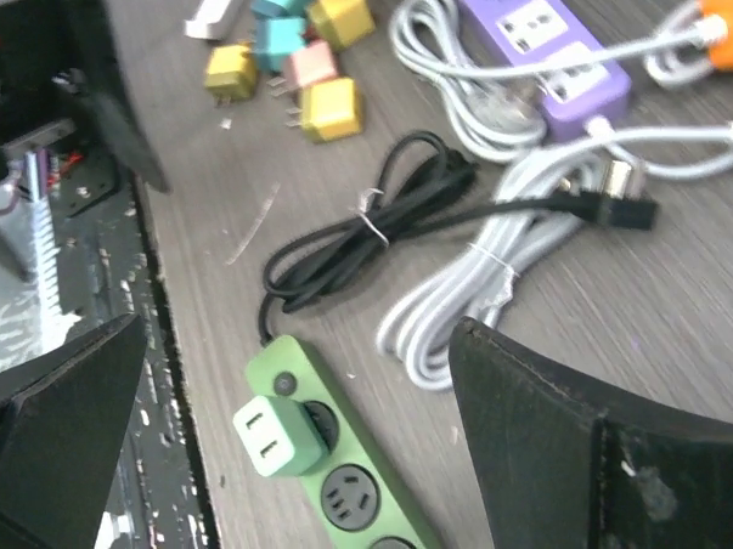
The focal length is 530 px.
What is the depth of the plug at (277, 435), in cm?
29.4
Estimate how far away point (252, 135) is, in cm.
47.4
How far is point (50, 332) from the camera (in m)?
0.486
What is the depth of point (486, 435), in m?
0.119
